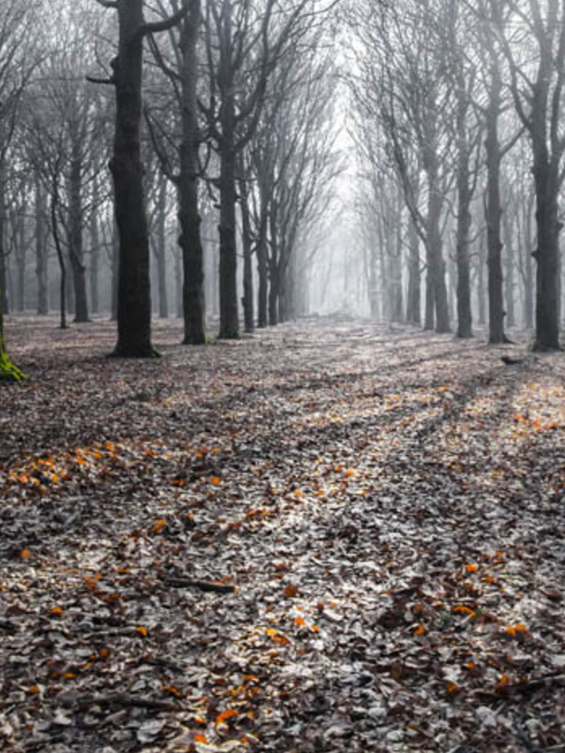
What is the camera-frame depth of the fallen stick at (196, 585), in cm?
394.5
